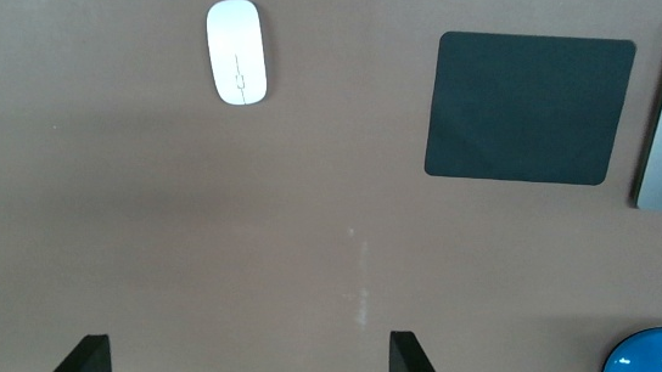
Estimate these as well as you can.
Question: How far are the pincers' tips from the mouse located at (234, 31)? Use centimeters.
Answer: Around 40.2 cm

